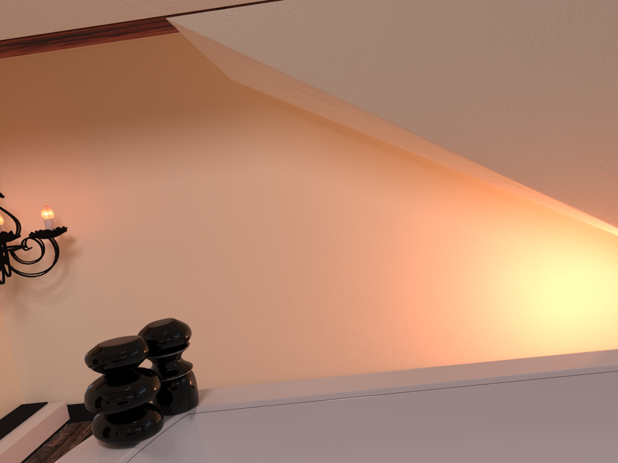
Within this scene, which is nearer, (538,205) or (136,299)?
(538,205)

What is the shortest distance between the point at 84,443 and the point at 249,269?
1.67m

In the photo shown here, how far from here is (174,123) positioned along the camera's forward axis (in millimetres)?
2650

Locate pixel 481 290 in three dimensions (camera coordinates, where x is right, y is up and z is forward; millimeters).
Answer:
(867, -188, 2691)

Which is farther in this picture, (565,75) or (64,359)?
(64,359)

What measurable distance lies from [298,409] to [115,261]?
6.10 ft

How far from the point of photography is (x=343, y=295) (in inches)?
108

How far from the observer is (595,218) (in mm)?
1815

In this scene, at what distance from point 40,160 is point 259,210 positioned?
114 cm

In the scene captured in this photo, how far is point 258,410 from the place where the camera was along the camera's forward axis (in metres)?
1.22

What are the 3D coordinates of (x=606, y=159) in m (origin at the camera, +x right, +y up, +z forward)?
(0.91, 0.29, 1.63)

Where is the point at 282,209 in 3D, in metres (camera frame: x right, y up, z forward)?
(-0.13, 0.22, 2.68)

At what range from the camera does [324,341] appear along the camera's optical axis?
279cm

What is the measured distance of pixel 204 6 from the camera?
1272 mm

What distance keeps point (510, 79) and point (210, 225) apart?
1679mm

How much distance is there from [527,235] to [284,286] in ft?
4.05

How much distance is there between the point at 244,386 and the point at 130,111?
6.04ft

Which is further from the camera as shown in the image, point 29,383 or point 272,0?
point 29,383

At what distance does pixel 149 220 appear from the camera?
8.93 ft

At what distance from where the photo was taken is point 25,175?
2721 millimetres

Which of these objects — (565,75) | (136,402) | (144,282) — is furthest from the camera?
(144,282)

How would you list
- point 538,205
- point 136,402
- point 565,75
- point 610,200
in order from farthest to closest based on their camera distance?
point 538,205 → point 610,200 → point 565,75 → point 136,402

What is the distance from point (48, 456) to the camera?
2555 millimetres
